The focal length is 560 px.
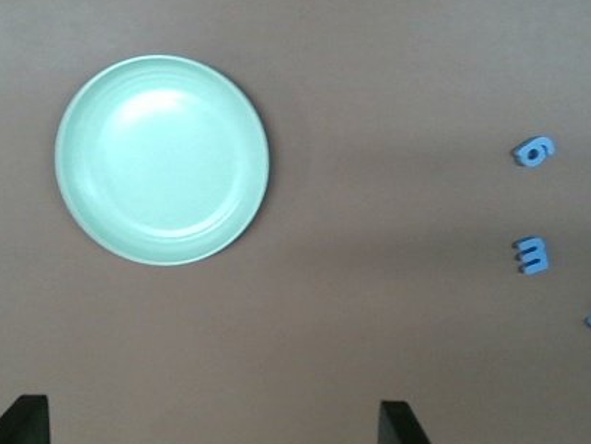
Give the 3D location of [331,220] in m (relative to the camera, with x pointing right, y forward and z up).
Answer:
(0.035, 0.573, 0.002)

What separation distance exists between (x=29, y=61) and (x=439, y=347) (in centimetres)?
51.0

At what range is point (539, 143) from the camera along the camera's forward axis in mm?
565

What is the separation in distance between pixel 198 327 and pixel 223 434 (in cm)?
13.1

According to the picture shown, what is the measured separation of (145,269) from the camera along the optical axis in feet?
1.866

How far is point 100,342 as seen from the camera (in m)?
0.584

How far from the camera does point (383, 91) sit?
1.793ft

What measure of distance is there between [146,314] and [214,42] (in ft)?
0.933

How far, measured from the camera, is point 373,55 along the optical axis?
537 mm

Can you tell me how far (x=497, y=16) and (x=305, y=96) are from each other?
19.4 cm

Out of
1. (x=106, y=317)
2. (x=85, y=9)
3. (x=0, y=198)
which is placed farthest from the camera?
(x=106, y=317)

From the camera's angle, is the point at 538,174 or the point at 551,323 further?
the point at 551,323

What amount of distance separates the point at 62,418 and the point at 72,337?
99 mm

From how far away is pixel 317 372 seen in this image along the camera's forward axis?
2.009ft

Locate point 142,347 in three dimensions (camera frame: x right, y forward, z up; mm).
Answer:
(-164, 589, -134)

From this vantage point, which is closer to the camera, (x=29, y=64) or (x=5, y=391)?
(x=29, y=64)

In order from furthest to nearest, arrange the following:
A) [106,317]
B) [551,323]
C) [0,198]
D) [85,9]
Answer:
[551,323] → [106,317] → [0,198] → [85,9]

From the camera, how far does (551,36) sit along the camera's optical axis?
547 millimetres

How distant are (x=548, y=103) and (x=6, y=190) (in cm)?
54.1

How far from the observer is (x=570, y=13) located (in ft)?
1.781

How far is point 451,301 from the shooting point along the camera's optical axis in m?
0.606

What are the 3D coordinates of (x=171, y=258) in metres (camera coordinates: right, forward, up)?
(-0.123, 0.545, -0.036)
